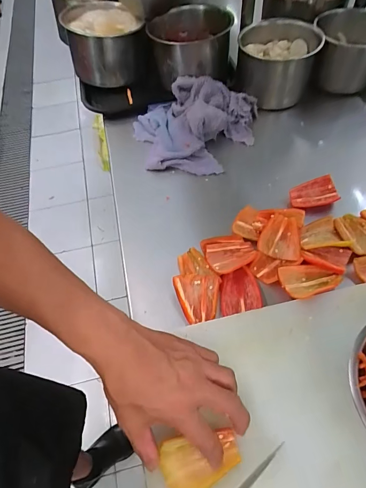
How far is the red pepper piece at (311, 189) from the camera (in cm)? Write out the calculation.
Endpoints: (289, 202), (335, 186)
Physical size ≈ 7.7 cm
Apparent size = √((335 − 289)² + (202 − 186)²) = 49 px
Focal length ≈ 330 px
Depth = focal length × physical size / apparent size = 330 × 7.7 / 49 = 51.9 cm
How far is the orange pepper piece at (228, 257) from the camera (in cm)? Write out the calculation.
Endpoints: (206, 261), (251, 242)
Physical size ≈ 7.0 cm
Apparent size = √((251 − 206)² + (261 − 242)²) = 49 px
Depth = focal length × physical size / apparent size = 330 × 7.0 / 49 = 47.1 cm
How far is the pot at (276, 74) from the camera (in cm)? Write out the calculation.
Endpoints: (279, 18), (279, 110)
Physical size ≈ 18.4 cm
Apparent size = 110 − 18 = 92 px
Depth = focal length × physical size / apparent size = 330 × 18.4 / 92 = 66.0 cm
